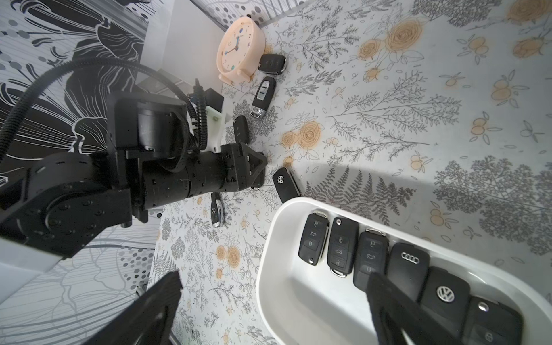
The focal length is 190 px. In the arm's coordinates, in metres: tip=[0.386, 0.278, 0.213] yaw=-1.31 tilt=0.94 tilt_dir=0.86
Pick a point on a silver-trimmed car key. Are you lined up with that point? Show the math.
Silver-trimmed car key: at (315, 230)
Going straight down, the gripper lands at: (365, 252)
Error right in the picture ≈ -0.062 m
Error up in the picture ≈ 0.023 m
Picture right, in the arm's axes = (cos(yaw), sin(yaw)) = (cos(-1.31), sin(-1.31)) = (0.258, -0.966)
Picture up, in the arm's axes = (-sin(yaw), cos(yaw)) = (0.966, 0.258)
Move = error right · picture right + error up · picture up = -0.062 · (0.258, -0.966) + 0.023 · (0.966, 0.258) = (0.006, 0.066) m
Goal = tip + move = (0.386, 0.278) + (0.006, 0.066) = (0.392, 0.344) m
Distance to move = √(0.006² + 0.066²) = 0.066 m
Lined up (within 0.02 m)? 0.066 ≥ 0.02, so no
